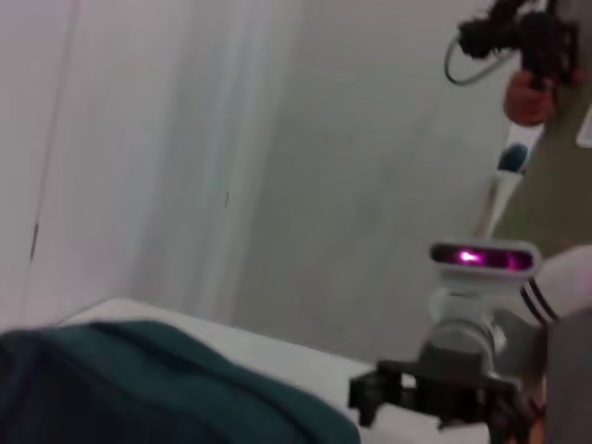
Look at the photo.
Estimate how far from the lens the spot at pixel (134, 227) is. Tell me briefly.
894 mm from the camera.
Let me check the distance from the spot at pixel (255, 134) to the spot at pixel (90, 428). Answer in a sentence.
I get 1285 mm.
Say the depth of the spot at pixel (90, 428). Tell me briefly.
Approximately 234 mm.
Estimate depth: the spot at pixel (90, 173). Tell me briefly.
721 mm from the camera.
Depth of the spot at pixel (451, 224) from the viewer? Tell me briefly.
1705 mm.
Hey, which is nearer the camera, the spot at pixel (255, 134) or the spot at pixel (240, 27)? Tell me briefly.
The spot at pixel (240, 27), by the look of it.
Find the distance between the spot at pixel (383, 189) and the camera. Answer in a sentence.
It's 1699 mm away.
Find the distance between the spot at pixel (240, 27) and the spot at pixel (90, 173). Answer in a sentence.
It comes to 558 mm.
